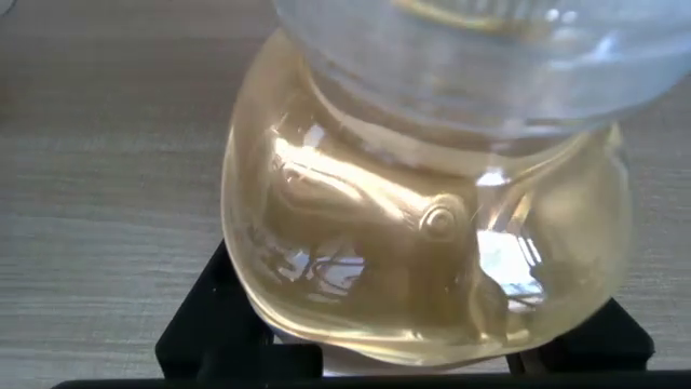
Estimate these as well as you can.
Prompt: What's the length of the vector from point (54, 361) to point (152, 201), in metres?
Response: The vector from point (54, 361) to point (152, 201) has a length of 0.090 m.

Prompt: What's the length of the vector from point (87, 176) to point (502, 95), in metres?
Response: The vector from point (87, 176) to point (502, 95) has a length of 0.277 m.

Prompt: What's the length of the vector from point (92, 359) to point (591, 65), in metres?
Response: The vector from point (92, 359) to point (591, 65) has a length of 0.360 m.

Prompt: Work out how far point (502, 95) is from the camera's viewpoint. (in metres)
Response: The picture puts point (502, 95) at a depth of 0.241 m.

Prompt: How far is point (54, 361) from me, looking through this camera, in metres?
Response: The distance from the camera to point (54, 361) comes out to 0.167 m.

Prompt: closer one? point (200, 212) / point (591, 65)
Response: Of the two, point (200, 212) and point (591, 65), the one nearest the camera is point (200, 212).

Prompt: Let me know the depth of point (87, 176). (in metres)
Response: The camera sees point (87, 176) at a depth of 0.214 m.

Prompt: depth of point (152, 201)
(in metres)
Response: Point (152, 201) has a depth from the camera of 0.206 m.

